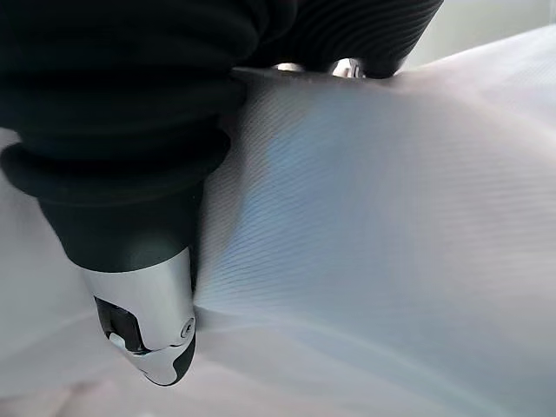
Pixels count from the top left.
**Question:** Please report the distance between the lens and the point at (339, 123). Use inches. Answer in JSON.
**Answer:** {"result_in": 2.7}

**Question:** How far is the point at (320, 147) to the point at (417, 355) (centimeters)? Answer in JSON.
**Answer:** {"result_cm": 7.1}

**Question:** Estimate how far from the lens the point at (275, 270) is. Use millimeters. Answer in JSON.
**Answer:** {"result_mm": 76}

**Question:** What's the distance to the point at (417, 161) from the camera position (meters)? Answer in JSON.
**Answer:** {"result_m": 0.073}

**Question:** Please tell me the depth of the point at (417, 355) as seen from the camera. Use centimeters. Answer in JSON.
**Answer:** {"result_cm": 8.6}

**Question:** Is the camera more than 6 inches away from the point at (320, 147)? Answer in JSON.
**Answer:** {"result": false}

